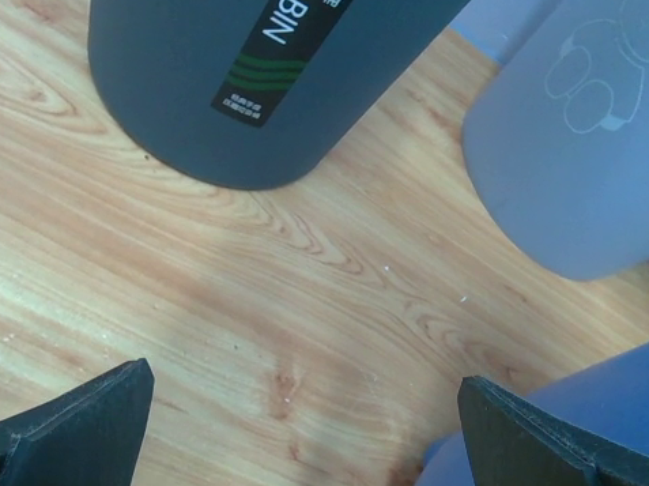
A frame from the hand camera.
How far off are the gripper fingertips from the black label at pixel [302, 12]? A rough figure will do. Don't use digits.

Fourteen centimetres

